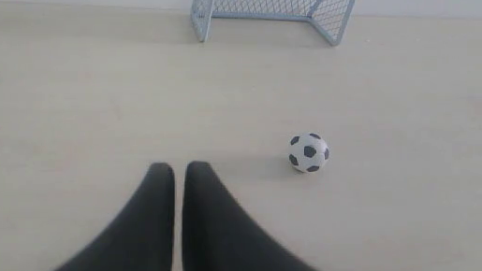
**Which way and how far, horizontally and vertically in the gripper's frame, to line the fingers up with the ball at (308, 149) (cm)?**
right: 10.8, down: 11.1

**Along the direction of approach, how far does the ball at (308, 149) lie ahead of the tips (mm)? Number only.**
255

